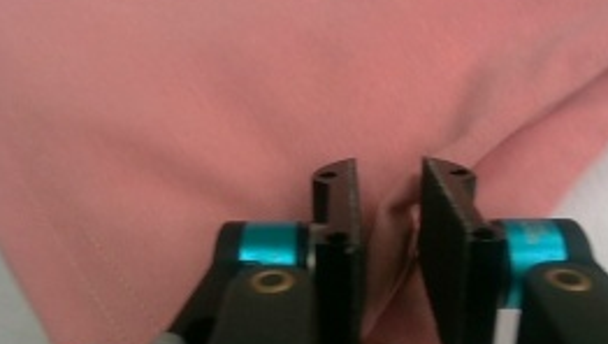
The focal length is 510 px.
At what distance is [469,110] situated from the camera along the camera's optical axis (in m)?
0.120

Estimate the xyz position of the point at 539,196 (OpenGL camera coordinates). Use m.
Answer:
(0.052, -0.005, -0.108)

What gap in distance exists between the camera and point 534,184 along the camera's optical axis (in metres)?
0.110

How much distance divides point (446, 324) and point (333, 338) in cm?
1.9

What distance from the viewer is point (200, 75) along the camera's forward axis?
132mm

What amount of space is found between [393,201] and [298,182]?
0.021m

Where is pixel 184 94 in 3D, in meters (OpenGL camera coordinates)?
(-0.029, 0.019, -0.128)

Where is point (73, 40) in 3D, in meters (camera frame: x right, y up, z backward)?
(-0.064, 0.036, -0.147)

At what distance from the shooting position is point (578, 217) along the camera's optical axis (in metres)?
0.113

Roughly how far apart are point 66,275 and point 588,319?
0.301 ft

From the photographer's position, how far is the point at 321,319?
7.6cm

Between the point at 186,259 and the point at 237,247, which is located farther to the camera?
the point at 186,259

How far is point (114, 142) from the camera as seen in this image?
0.117m

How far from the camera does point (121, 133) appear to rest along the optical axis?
0.119 m

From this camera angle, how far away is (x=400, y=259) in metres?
0.098

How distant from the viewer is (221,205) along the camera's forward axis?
0.107m

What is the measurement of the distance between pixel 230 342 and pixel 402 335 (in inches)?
1.77

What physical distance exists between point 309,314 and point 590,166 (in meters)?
0.091

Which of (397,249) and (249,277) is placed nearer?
(249,277)

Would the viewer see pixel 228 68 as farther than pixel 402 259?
Yes

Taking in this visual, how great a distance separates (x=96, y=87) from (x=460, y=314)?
0.104 meters

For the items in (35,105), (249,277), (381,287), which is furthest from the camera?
(35,105)

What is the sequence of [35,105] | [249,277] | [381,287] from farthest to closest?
[35,105] → [381,287] → [249,277]
